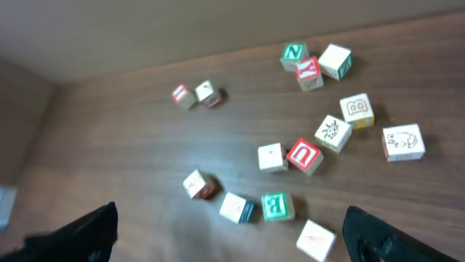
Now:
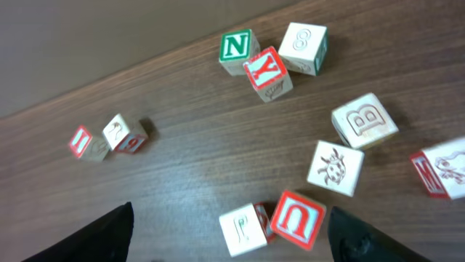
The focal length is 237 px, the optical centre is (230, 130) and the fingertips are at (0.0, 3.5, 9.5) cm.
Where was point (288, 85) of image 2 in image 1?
[319, 82]
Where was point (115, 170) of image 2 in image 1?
[197, 115]
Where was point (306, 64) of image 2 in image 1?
[333, 71]
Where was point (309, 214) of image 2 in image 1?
[311, 152]
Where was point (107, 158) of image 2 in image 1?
[192, 107]
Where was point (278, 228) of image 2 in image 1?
[291, 158]
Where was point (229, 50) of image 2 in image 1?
[288, 54]
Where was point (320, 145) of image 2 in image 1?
[327, 117]
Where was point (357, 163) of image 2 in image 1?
[345, 130]
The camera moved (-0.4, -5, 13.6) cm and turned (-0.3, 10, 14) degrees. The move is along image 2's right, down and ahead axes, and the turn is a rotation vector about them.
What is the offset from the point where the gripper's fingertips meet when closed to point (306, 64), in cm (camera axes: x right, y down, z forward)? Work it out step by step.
In image 1: (333, 71)
Lens distortion: small
Without the rotation = (333, 71) rotated by (0.3, -10, -14) degrees = (271, 56)
Shift in x = 271 - 306 = -35 px
Pixels from centre = 271 - 230 = 41 px
Depth = (focal length × move right - pixels from centre × move ahead) / shift = (237 × (-0.4) - 41 × 13.6) / (-35) = (-94.8 - 557.6) / (-35) = -652.4 / (-35) = 18.6 cm
Right of the camera = (x - centre x) × depth / focal length = (306 - 230) × 18.6 / 237 = 6.0 cm
Down from the camera = (y - centre y) × depth / focal length = (64 - 130) × 18.6 / 237 = -5.2 cm
Offset = (right, down, depth) - fingertips = (6.0, -5.2, 18.6) - (0.0, 3.5, 9.5) = (6.0, -8.7, 9.1) cm
Is that point where the fingertips would close? no
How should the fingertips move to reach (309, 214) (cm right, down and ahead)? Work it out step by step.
In image 1: (311, 152)
Lens distortion: small
Without the rotation = (311, 152) rotated by (0.3, -10, -14) degrees = (270, 135)
Shift in y = 135 - 214 = -79 px
Pixels from centre = 135 - 130 = 5 px
Depth = (focal length × move down - pixels from centre × move ahead) / shift = (237 × (-5) - 5 × 13.6) / (-79) = (-1185 - 68) / (-79) = -1253 / (-79) = 15.9 cm
Right of the camera = (x - centre x) × depth / focal length = (309 - 230) × 15.9 / 237 = 5.3 cm
Down from the camera = (y - centre y) × depth / focal length = (214 - 130) × 15.9 / 237 = 5.6 cm
Offset = (right, down, depth) - fingertips = (5.3, 5.6, 15.9) - (0.0, 3.5, 9.5) = (5.3, 2.1, 6.4) cm
Is that point where the fingertips would close? no
